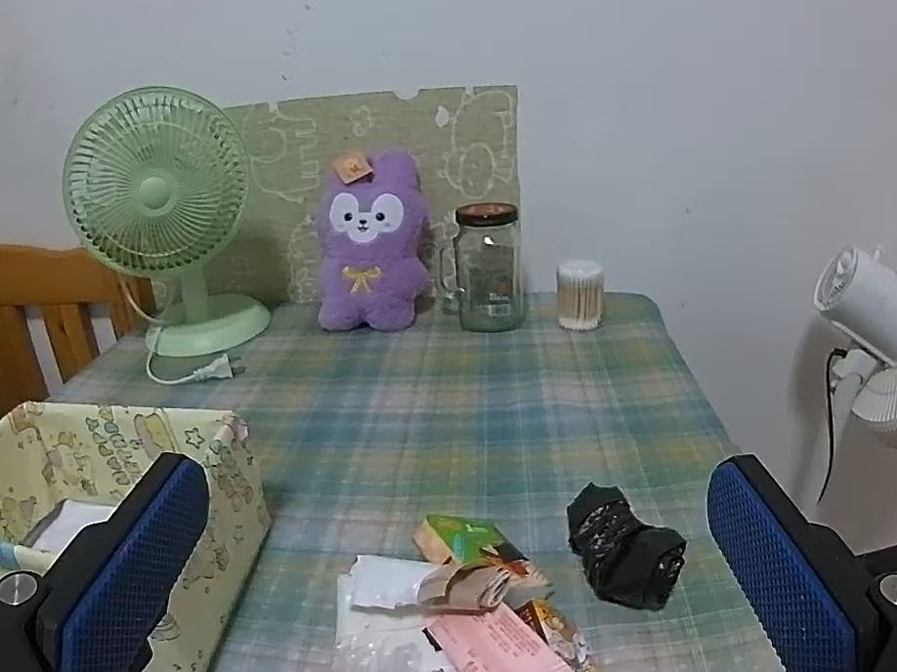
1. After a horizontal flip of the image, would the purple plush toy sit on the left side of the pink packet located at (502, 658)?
No.
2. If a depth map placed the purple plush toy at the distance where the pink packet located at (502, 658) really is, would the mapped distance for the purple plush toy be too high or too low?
Too low.
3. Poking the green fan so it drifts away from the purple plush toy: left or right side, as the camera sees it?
Right.
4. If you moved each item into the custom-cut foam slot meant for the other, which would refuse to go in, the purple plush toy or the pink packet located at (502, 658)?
The purple plush toy.
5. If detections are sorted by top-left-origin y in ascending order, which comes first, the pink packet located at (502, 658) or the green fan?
The green fan.
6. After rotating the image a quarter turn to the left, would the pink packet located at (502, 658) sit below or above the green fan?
Above.
